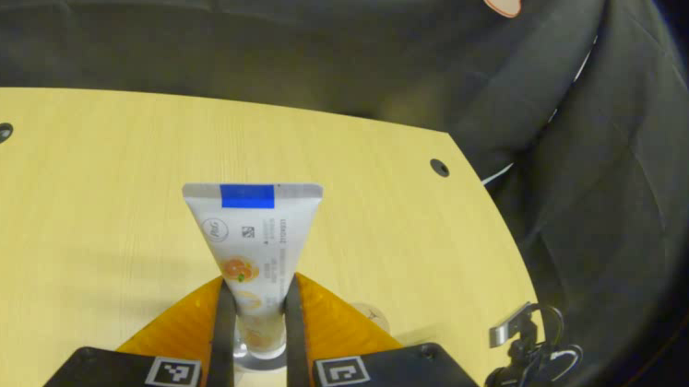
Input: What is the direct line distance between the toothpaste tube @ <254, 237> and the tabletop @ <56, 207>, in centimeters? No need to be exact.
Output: 35 centimeters
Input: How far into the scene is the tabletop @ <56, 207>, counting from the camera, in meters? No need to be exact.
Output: 0.23 meters
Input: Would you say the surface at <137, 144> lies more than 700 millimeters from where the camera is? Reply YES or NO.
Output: NO
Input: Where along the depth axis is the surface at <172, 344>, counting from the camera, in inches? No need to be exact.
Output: 3 inches
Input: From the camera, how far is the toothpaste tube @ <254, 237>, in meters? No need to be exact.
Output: 0.10 meters
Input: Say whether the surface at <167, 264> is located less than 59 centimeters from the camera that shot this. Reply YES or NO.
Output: YES
